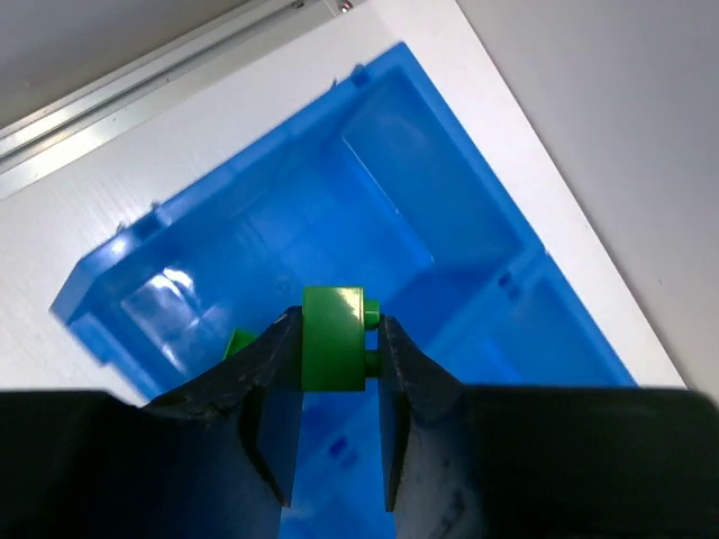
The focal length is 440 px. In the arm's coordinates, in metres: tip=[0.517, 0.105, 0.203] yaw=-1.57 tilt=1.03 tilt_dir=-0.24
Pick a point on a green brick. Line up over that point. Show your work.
Green brick: at (333, 354)
Spot straight below the gripper: (341, 322)
Error right in the picture ≈ -0.007 m
Error up in the picture ≈ -0.009 m
Picture right, in the arm's axes = (cos(yaw), sin(yaw)) = (cos(-1.57), sin(-1.57)) = (0.001, -1.000)
Picture up, in the arm's axes = (-sin(yaw), cos(yaw)) = (1.000, 0.001)
Move = error right * picture right + error up * picture up = -0.007 * (0.001, -1.000) + (-0.009) * (1.000, 0.001) = (-0.009, 0.007) m
New position = tip + move = (0.517, 0.105) + (-0.009, 0.007) = (0.508, 0.112) m
Length of the move = sqrt((-0.009)^2 + 0.007^2) = 0.011 m
Lined up before moving (within 0.02 m)? 0.011 < 0.02, so yes
